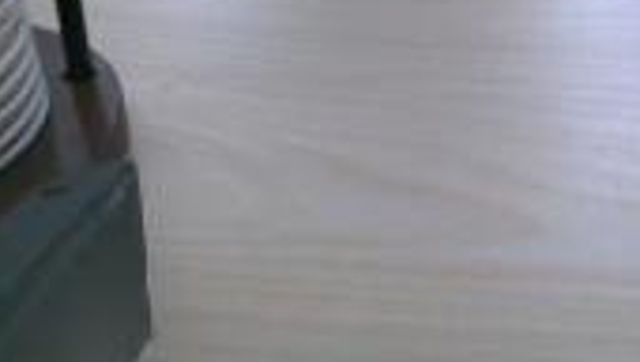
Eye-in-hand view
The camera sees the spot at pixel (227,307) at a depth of 17 centimetres.
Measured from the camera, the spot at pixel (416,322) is 17 centimetres away.
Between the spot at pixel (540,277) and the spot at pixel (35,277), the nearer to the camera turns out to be the spot at pixel (35,277).
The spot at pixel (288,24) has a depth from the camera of 27 centimetres.
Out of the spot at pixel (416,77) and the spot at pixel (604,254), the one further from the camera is the spot at pixel (416,77).
